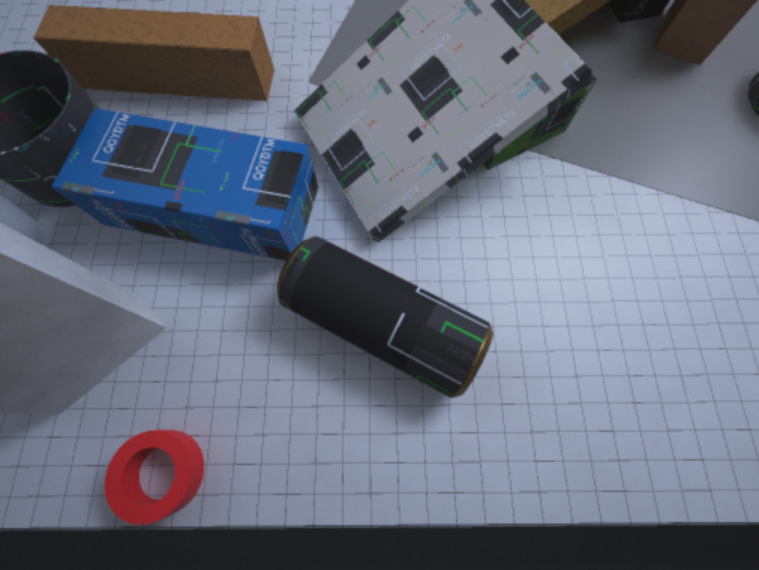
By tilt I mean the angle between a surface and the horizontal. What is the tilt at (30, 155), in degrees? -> 89
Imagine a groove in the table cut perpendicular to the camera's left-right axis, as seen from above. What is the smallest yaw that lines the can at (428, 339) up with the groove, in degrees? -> 61
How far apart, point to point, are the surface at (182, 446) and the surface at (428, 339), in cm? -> 16
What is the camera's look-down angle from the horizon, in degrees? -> 71
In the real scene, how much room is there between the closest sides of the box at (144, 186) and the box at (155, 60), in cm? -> 7
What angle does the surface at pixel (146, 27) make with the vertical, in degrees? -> 90
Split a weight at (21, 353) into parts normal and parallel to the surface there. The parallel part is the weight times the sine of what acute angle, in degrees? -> 90
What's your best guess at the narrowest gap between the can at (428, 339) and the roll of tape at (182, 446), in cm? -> 10
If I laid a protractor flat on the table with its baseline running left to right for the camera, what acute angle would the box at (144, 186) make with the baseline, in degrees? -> 12
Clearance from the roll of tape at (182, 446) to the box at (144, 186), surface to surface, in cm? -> 13
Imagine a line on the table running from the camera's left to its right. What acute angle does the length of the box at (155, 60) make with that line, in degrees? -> 5
